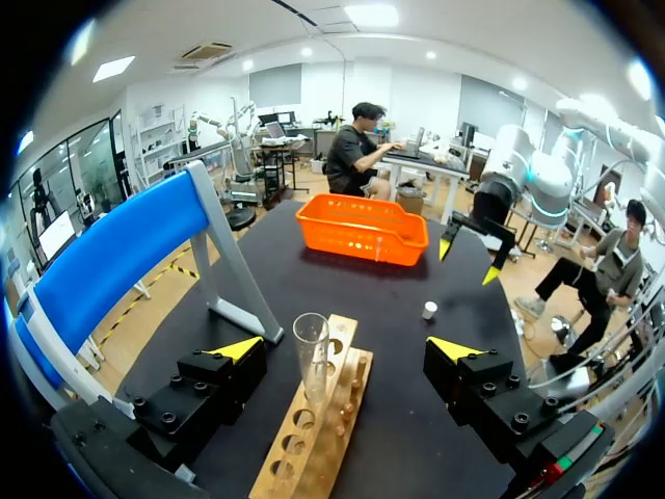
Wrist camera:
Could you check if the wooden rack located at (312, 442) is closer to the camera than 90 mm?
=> No.
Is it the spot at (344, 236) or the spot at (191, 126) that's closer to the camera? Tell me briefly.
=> I'd say the spot at (344, 236).
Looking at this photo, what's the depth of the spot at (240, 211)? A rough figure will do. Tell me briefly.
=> It's about 1592 mm away.
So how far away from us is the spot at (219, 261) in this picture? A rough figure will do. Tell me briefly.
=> Around 475 mm.
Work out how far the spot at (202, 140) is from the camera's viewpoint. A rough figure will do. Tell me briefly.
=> 3735 mm from the camera.
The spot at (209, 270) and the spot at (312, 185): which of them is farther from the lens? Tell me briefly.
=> Probably the spot at (312, 185).
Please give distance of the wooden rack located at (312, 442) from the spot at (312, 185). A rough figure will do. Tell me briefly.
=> Straight line: 3208 mm.
